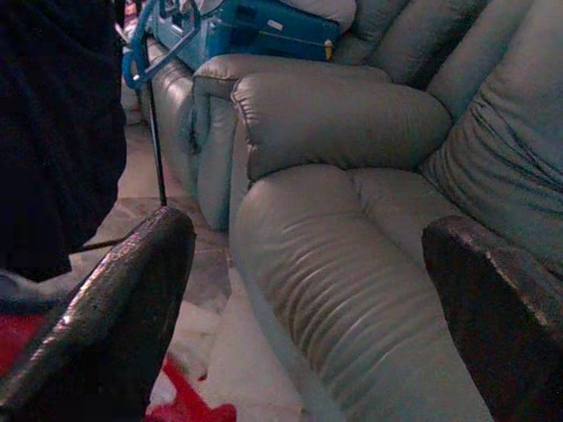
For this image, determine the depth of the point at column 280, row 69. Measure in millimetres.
818mm
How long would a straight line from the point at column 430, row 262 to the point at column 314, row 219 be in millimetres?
497mm
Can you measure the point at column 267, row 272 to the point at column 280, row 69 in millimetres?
482mm
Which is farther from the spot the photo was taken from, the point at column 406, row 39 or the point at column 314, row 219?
the point at column 406, row 39
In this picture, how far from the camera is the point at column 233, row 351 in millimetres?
849mm
